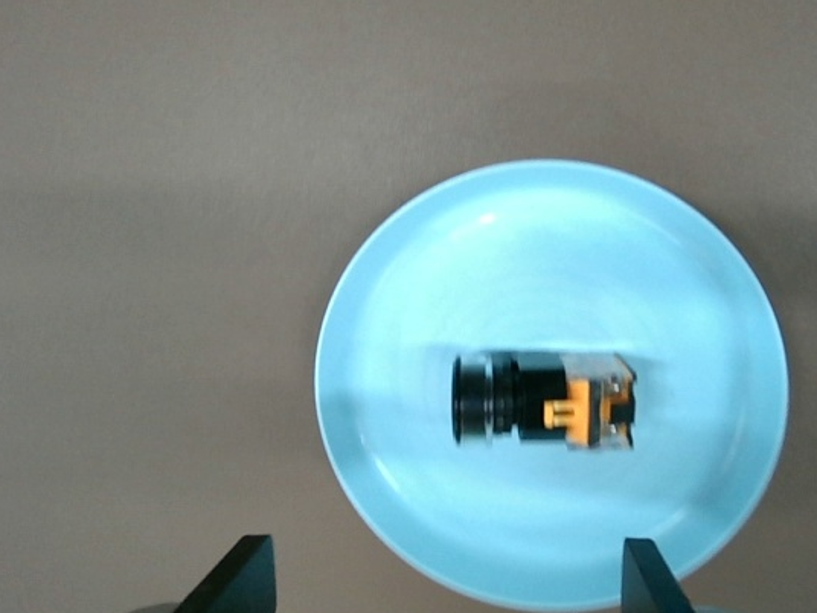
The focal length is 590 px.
What lateral correction lines the TCP up with the switch at x=544, y=403? I need it in centimetres. My estimate is 3.2cm right.
The switch at x=544, y=403: how far above or below the gripper axis, as the wrist camera sees it? I need it in centimetres. Just 3.8cm up.
how far in front of the tool tip is the switch at x=544, y=403, along the approach
I need it in centimetres. The switch at x=544, y=403 is 5.0cm ahead.
Using the camera on my hand, how far up or down is the plate at x=451, y=249 from where I point? I need it in centimetres. Should be 9.4cm up.
Depth to the plate at x=451, y=249, please. I need it in centimetres. 23.6cm, roughly.
